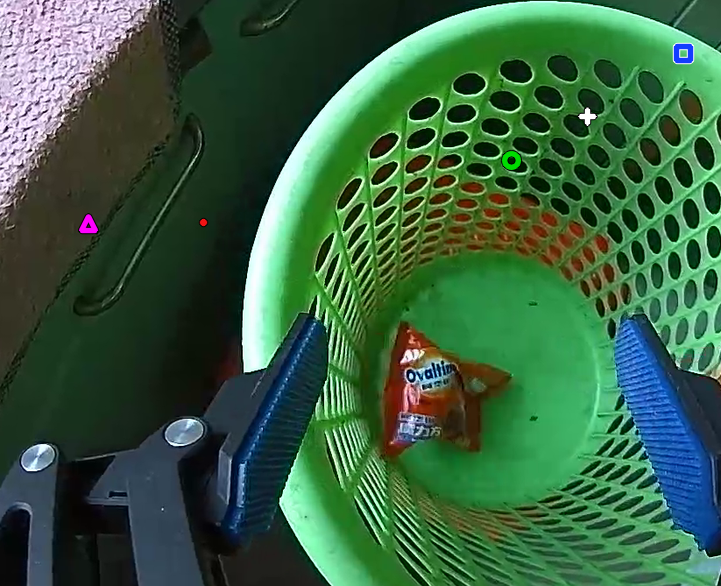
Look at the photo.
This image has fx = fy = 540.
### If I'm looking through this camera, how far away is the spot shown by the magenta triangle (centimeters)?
23.6 cm

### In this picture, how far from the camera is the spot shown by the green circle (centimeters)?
28.0 cm

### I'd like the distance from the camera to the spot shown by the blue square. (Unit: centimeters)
18.7 cm

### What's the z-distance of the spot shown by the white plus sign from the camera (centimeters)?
23.6 cm

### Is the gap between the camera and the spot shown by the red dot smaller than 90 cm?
yes

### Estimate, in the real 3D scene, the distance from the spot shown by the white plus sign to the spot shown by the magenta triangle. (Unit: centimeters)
24.9 cm

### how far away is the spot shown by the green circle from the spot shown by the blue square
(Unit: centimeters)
11.3 cm

